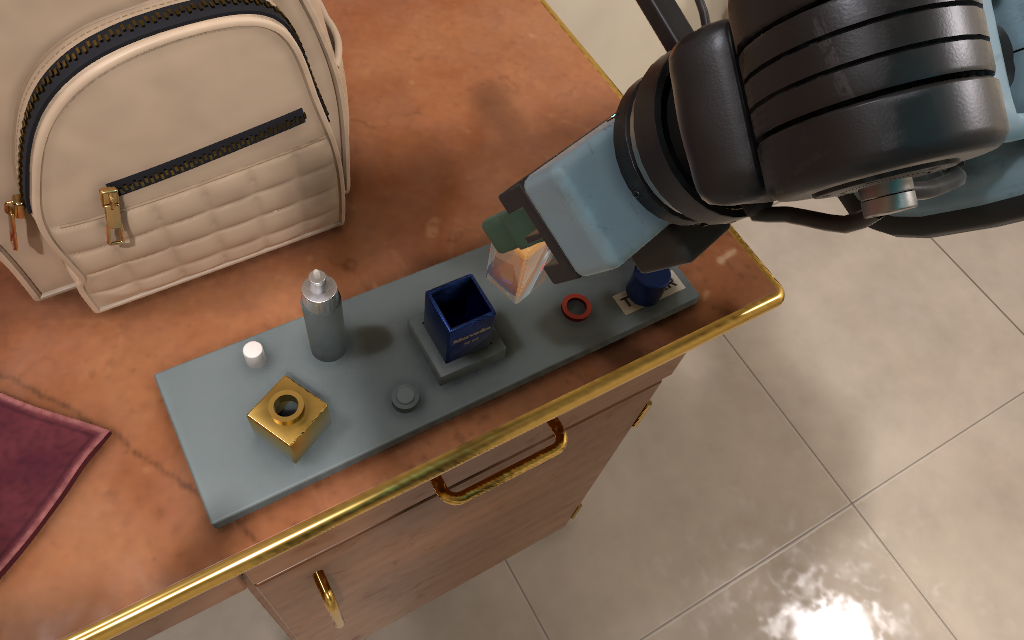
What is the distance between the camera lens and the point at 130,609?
1.407ft

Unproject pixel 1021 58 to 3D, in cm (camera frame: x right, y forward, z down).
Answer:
(17.6, 26.4, -9.0)

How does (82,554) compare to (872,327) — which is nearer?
(82,554)

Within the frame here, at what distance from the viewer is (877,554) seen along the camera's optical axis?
1321 mm

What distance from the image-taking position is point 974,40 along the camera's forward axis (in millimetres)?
207

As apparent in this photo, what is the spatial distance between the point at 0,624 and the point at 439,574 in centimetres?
61.3

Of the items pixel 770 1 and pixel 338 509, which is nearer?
pixel 770 1

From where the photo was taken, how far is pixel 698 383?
144.9 centimetres

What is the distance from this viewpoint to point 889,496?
1.38 meters

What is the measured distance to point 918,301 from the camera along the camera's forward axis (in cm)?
161.7

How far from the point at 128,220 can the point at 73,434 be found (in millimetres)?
139

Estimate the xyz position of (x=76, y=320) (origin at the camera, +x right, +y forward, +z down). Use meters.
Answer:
(-0.293, 0.513, 0.000)

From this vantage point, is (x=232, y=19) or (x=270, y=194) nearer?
(x=232, y=19)

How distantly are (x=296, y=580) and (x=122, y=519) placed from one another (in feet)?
0.76

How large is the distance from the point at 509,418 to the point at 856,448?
1.12 metres

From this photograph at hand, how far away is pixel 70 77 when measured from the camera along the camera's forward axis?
1.166 ft

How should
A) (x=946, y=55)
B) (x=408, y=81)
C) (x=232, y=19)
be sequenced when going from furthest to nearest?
(x=408, y=81)
(x=232, y=19)
(x=946, y=55)

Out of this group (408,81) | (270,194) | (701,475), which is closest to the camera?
(270,194)

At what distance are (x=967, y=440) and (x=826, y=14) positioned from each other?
150.9 cm

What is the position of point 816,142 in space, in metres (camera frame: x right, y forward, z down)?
(0.087, 0.217, -0.050)

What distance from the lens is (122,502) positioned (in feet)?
1.50

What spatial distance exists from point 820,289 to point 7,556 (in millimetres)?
1509

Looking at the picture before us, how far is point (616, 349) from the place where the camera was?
1.819ft
